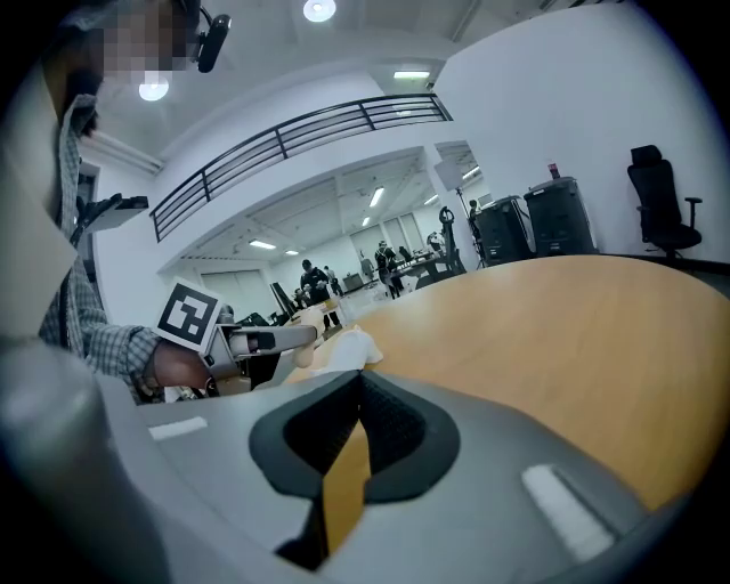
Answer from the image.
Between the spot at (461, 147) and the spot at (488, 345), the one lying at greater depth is the spot at (461, 147).
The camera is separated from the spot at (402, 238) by 4.46 m.
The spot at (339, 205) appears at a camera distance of 3.72 m.
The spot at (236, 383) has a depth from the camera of 0.14 m.
